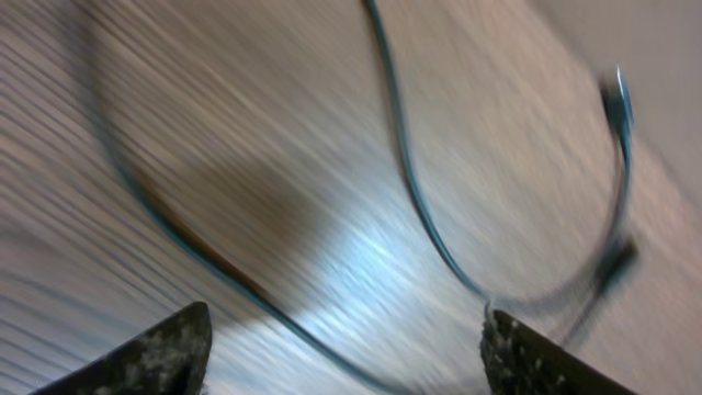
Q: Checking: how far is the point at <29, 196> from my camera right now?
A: ~14.0 centimeters
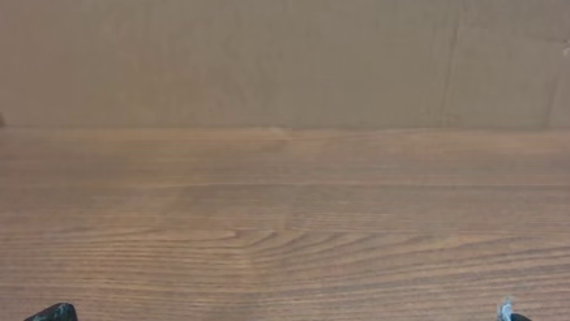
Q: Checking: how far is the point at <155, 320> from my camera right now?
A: ~31.3 centimeters
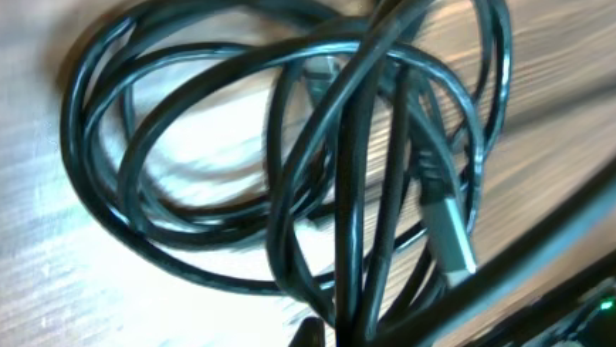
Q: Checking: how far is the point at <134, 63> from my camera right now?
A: ~14.2 centimeters
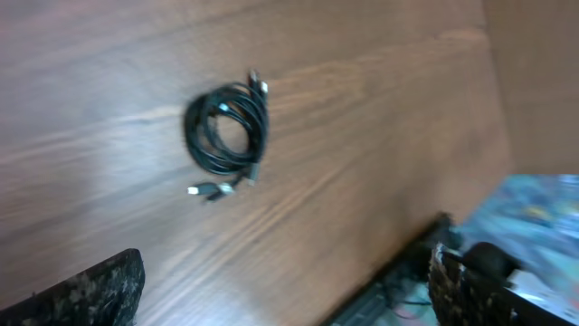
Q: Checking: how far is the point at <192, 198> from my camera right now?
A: ~34.9 centimeters
